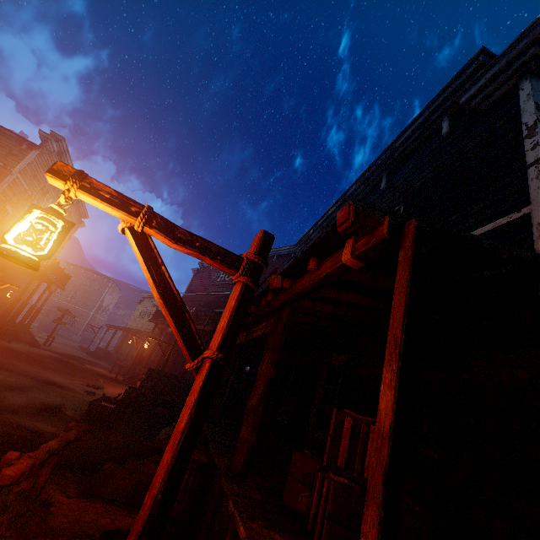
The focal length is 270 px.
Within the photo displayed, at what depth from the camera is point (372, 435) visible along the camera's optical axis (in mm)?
2910

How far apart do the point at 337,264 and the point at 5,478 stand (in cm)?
348

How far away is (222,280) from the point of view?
1022 inches

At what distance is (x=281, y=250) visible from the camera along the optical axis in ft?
71.7

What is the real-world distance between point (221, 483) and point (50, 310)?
53158 millimetres

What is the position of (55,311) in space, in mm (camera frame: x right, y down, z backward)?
(-34596, 6729, -43500)

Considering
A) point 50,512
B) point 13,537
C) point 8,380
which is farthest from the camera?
point 8,380

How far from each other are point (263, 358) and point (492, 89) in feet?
19.5

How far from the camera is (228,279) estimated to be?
2533cm

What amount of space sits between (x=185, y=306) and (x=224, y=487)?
2.69m

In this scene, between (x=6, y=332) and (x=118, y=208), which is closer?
(x=118, y=208)

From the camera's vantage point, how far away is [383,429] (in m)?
1.56

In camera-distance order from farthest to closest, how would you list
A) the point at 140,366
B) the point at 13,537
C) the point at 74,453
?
1. the point at 140,366
2. the point at 74,453
3. the point at 13,537

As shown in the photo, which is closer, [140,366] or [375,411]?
[375,411]

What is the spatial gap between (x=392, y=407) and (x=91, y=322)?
55.1m

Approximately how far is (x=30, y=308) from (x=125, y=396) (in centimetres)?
1964

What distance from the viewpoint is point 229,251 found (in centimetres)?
222

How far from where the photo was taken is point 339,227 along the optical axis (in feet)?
7.36

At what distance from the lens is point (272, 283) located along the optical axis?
3.88 meters

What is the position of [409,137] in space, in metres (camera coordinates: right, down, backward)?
(3.45, -3.26, -6.66)

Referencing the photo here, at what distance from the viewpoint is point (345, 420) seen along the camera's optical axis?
3.07 m

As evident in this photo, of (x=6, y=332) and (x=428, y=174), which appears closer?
(x=428, y=174)

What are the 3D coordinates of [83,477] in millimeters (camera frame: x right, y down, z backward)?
(-3155, 3497, -4559)
